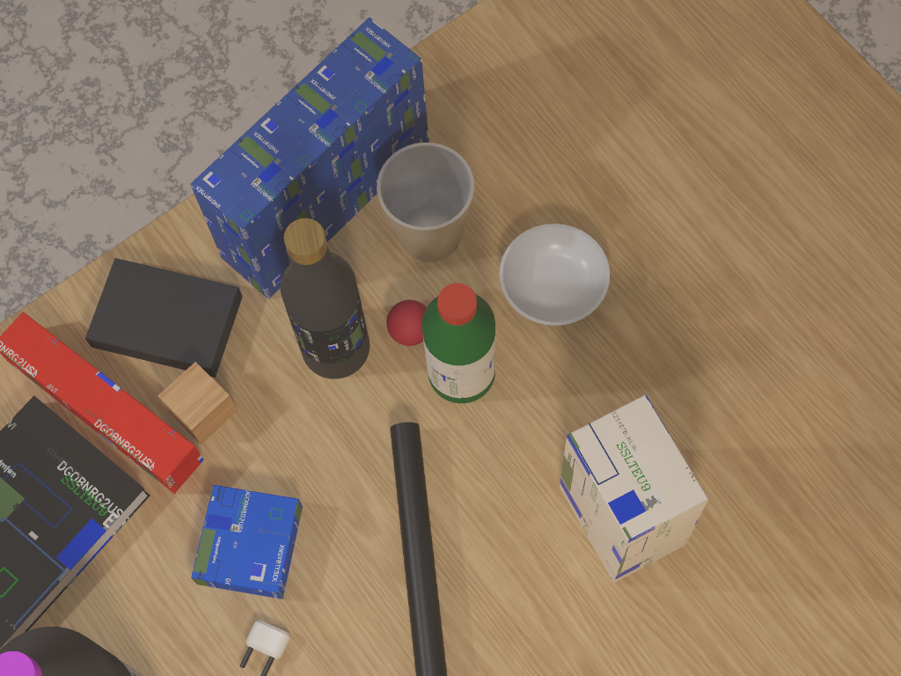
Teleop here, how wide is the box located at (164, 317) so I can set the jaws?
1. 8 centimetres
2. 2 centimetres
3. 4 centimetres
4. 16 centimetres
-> 1
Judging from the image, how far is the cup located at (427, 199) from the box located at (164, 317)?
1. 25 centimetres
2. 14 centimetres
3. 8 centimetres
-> 1
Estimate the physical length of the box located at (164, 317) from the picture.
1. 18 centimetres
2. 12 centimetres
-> 2
